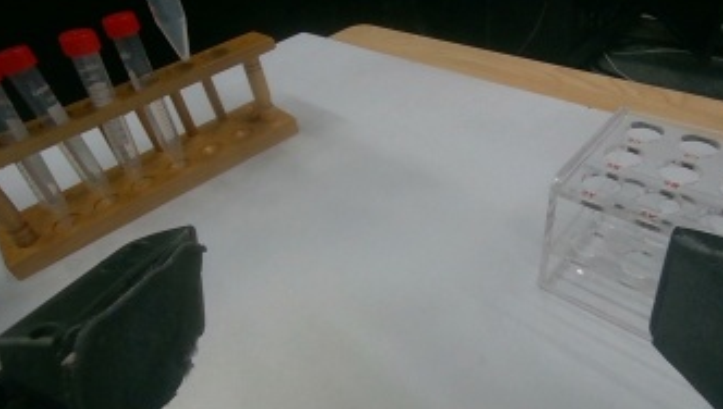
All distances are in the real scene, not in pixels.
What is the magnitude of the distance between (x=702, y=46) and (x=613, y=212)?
1593 millimetres

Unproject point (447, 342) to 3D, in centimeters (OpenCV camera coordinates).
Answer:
(4.4, 7.0, 23.7)

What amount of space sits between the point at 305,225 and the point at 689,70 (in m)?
1.796

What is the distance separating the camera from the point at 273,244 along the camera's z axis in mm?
320

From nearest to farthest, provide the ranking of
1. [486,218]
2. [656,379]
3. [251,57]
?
[656,379]
[486,218]
[251,57]

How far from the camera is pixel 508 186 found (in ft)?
1.064

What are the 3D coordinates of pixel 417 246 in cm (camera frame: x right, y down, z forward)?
(3.5, 2.7, 29.4)

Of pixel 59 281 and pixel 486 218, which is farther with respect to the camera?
pixel 59 281

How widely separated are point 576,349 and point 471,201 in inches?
4.89

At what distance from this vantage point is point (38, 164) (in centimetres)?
32.8

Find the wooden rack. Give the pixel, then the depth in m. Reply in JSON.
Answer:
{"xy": [136, 192], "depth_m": 0.374}

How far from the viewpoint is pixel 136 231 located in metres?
0.357

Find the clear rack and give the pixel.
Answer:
(721, 192)

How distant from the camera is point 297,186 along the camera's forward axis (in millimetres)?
367

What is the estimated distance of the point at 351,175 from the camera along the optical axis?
367 millimetres

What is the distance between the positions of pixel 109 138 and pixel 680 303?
37.9 centimetres

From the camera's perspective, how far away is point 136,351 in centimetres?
6.7

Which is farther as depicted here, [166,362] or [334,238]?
[334,238]

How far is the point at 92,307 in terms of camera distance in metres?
0.062
